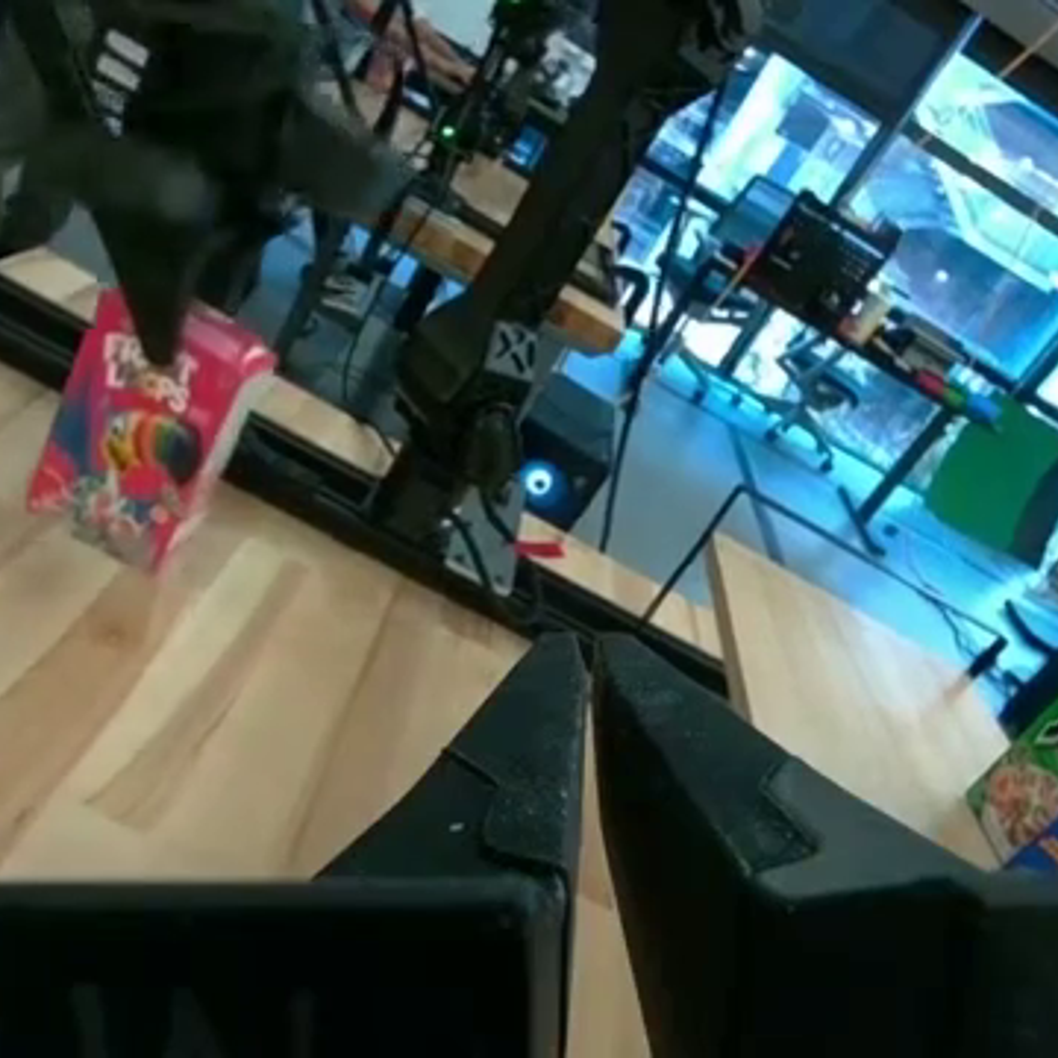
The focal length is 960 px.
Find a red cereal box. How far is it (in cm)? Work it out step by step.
Position in the image: (145, 427)
Edge pixels: (69, 384), (221, 462)
Size in pixels = √((221 − 69)² + (462 − 384)²) = 171 px
True size ≈ 7.4 cm
Distance from the camera = focal length × true size ÷ size in pixels = 960 × 7.4 ÷ 171 = 41.5 cm
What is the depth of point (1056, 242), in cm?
410.8
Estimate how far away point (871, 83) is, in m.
4.012
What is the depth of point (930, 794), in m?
0.442
